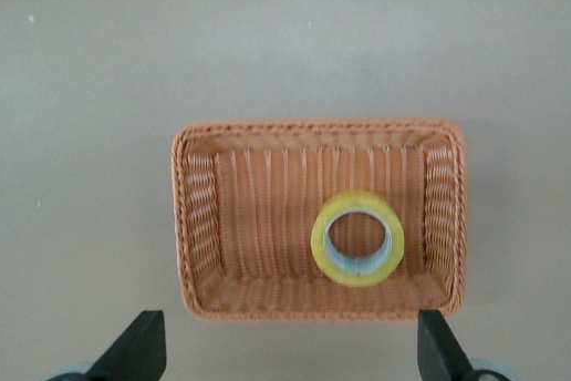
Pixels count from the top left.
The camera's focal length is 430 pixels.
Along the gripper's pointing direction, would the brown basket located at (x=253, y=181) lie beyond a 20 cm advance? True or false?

true

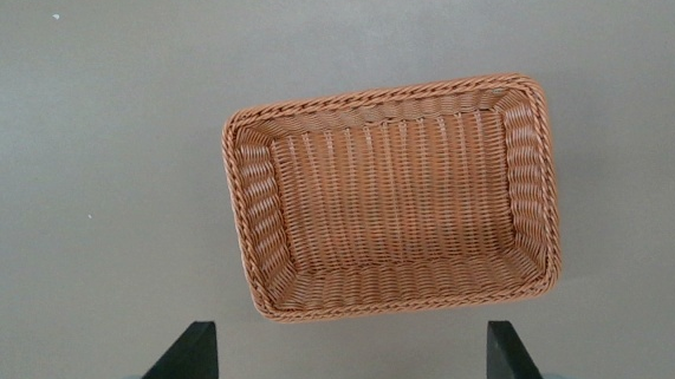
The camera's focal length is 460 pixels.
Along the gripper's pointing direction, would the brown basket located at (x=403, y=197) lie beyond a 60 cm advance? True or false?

false

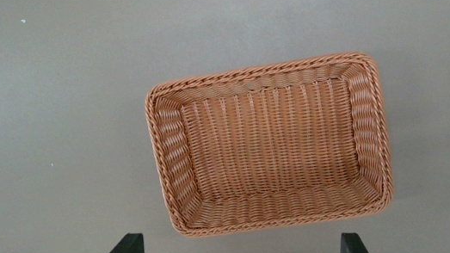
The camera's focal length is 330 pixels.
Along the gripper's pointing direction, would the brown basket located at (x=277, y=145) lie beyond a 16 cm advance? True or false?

true

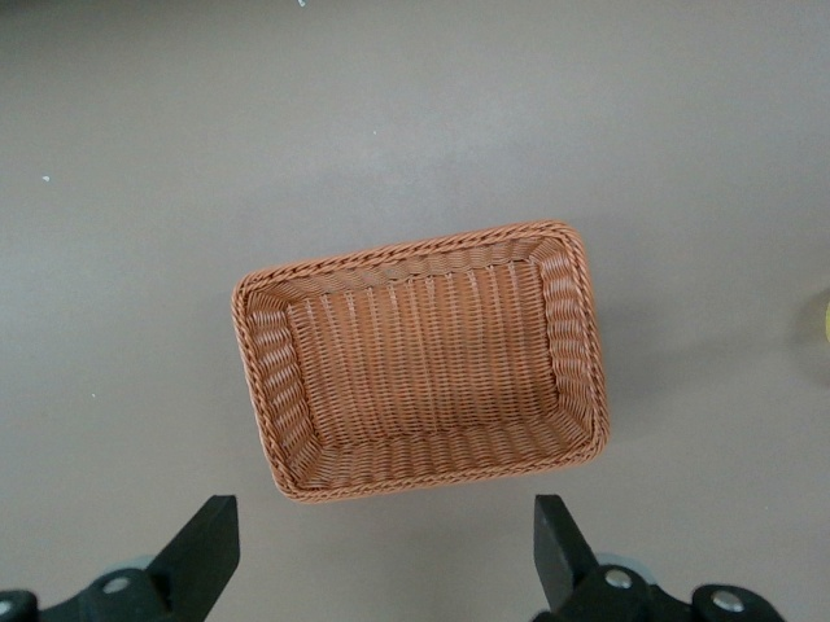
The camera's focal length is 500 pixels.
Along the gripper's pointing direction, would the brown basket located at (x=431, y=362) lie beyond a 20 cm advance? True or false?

true

